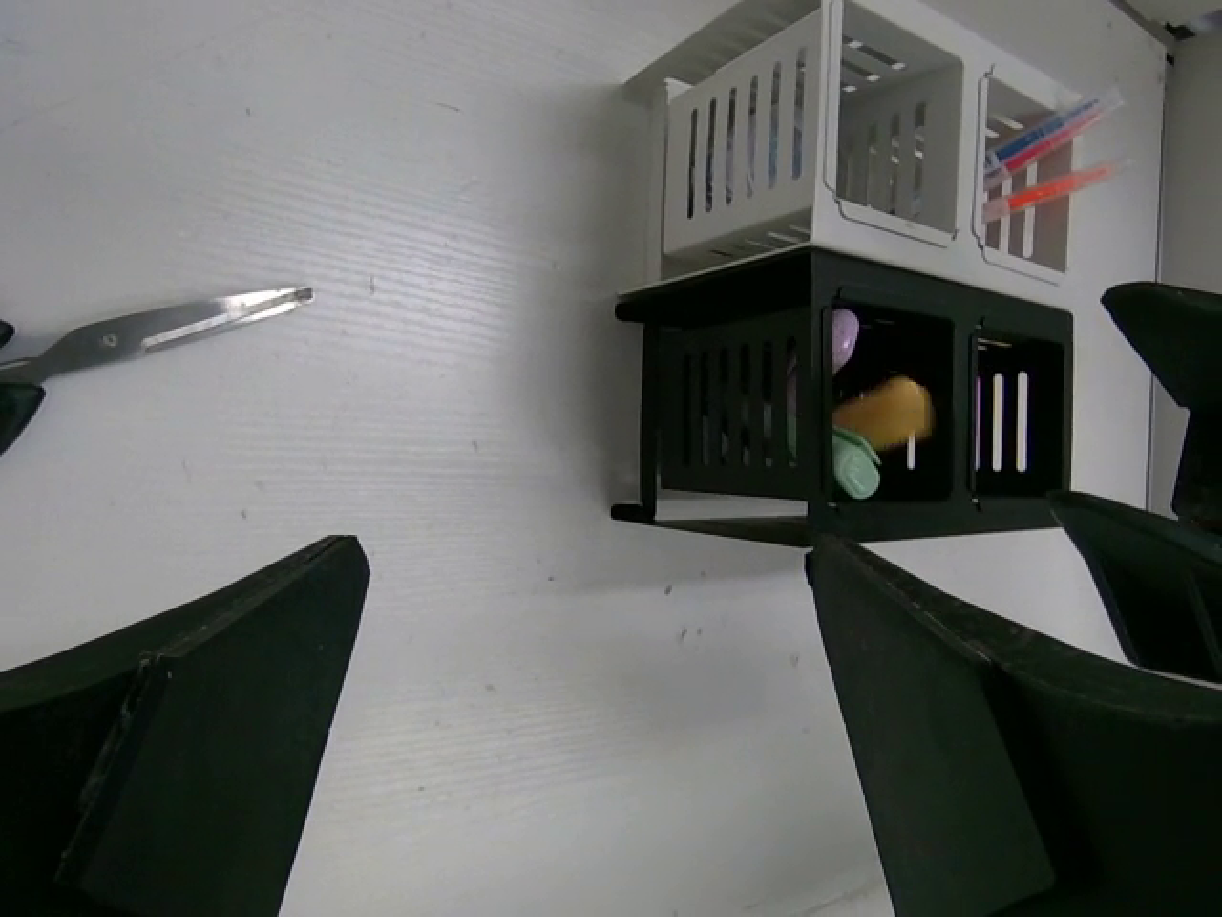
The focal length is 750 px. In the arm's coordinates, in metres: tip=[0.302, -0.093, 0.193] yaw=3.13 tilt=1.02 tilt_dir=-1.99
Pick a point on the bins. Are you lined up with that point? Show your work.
Bins: pixel (841, 270)
Going straight down, the gripper lands at: (357, 514)
Error right in the image: about 0.142 m
Error up in the image: about 0.090 m
Image right, in the arm's axes = (cos(yaw), sin(yaw)) = (cos(3.13), sin(3.13)) = (-1.000, 0.012)
Image up, in the arm's axes = (-sin(yaw), cos(yaw)) = (-0.012, -1.000)
Move = error right * image right + error up * image up = 0.142 * (-1.000, 0.012) + 0.090 * (-0.012, -1.000) = (-0.143, -0.088) m
New position = tip + move = (0.302, -0.093) + (-0.143, -0.088) = (0.159, -0.181) m
Length of the move = sqrt((-0.143)^2 + (-0.088)^2) = 0.168 m
Lined up (within 0.02 m)? 0.168 >= 0.02, so no
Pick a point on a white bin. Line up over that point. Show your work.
White bin: pixel (764, 134)
Going straight down, the gripper lands at: (357, 514)
Error right in the image: about 0.136 m
Error up in the image: about 0.152 m
Image right, in the arm's axes = (cos(yaw), sin(yaw)) = (cos(3.13), sin(3.13)) = (-1.000, 0.012)
Image up, in the arm's axes = (-sin(yaw), cos(yaw)) = (-0.012, -1.000)
Move = error right * image right + error up * image up = 0.136 * (-1.000, 0.012) + 0.152 * (-0.012, -1.000) = (-0.138, -0.150) m
New position = tip + move = (0.302, -0.093) + (-0.138, -0.150) = (0.164, -0.243) m
Length of the move = sqrt((-0.138)^2 + (-0.150)^2) = 0.204 m
Lined up already (within 0.02 m)? 0.204 >= 0.02, so no
